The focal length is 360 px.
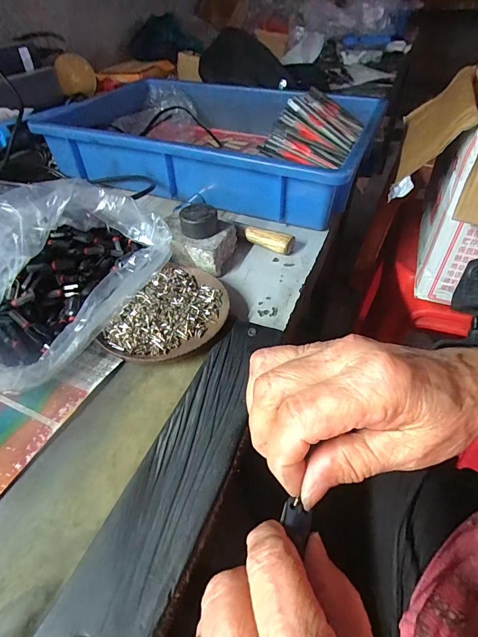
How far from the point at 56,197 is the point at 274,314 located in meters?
0.218

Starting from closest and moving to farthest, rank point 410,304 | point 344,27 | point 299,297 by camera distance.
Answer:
point 299,297 → point 410,304 → point 344,27

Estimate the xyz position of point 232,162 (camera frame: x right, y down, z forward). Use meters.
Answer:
(-0.007, -0.172, 0.395)

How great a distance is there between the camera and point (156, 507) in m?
0.203

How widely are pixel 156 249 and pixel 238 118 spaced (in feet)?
1.377

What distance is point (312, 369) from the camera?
0.539ft

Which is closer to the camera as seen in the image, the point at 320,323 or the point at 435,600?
the point at 435,600

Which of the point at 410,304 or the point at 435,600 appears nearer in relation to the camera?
the point at 435,600

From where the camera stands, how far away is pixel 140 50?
2.688ft

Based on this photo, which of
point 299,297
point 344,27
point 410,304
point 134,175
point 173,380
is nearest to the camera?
point 173,380

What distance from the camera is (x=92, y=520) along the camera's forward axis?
206mm

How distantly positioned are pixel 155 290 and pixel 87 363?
8.4cm

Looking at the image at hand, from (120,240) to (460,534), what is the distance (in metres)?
0.397

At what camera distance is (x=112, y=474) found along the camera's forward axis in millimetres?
224

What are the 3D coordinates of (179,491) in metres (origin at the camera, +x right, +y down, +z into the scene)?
(-0.035, 0.101, 0.209)

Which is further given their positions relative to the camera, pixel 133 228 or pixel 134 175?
pixel 134 175

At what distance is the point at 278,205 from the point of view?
41.6 centimetres

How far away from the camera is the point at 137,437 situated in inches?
9.54

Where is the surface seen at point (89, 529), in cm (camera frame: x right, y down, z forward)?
(-8.5, 11.9, 20.2)

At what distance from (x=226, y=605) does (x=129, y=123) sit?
0.645 m

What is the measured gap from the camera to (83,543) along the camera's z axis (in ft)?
0.647

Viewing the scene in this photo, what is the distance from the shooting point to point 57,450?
23.4cm

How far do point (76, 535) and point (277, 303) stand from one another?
0.752 feet
